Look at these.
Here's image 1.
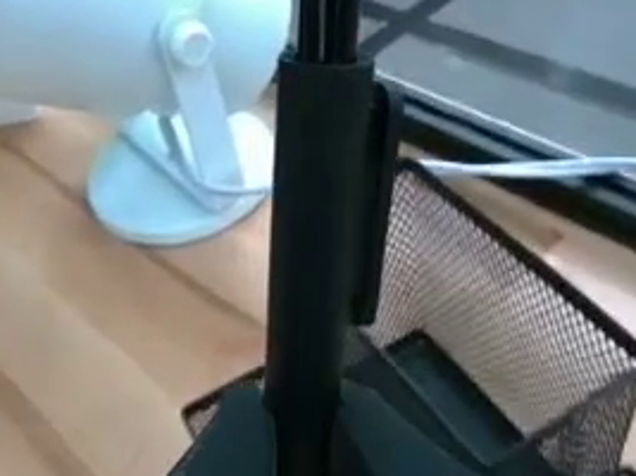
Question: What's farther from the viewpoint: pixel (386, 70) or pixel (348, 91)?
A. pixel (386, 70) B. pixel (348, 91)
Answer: A

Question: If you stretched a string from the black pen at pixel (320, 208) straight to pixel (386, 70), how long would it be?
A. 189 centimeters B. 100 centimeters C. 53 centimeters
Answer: A

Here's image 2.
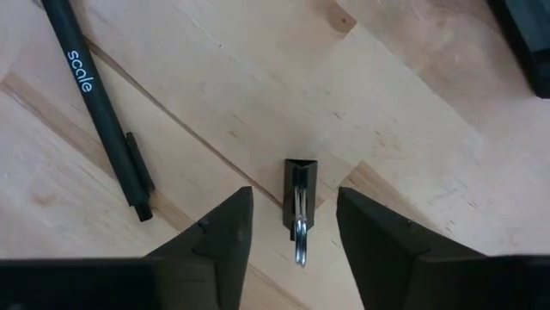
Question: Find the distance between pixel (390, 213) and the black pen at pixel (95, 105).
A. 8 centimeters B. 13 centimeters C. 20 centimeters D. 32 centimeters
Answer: B

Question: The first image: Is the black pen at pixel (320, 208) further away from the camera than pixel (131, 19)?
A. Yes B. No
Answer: B

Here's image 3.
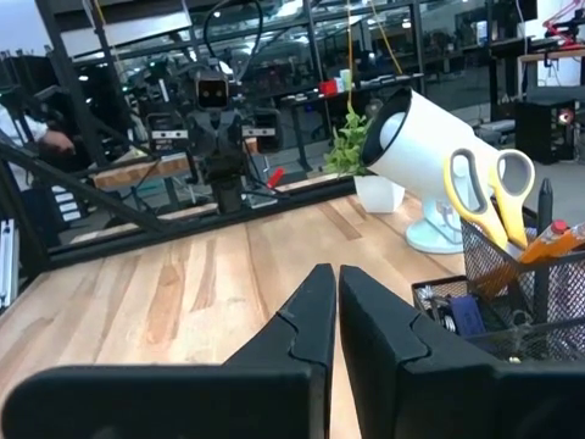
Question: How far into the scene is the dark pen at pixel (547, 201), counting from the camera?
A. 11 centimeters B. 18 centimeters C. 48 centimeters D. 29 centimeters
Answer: D

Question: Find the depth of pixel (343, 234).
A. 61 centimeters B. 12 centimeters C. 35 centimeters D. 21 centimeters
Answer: A

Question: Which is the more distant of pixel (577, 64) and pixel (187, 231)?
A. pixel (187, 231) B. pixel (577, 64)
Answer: B

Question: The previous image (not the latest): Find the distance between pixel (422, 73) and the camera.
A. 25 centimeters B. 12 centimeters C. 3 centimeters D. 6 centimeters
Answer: B

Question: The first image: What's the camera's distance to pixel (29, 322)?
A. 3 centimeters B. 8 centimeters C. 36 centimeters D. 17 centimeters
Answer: C

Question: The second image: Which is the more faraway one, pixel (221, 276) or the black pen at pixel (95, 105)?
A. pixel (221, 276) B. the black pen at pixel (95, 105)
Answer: B

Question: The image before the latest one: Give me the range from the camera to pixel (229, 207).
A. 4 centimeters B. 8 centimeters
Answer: B

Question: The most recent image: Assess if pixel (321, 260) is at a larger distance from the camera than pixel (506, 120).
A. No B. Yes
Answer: A

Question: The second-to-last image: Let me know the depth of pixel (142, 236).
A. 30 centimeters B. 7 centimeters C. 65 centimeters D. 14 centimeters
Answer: D

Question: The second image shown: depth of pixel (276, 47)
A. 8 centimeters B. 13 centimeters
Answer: B

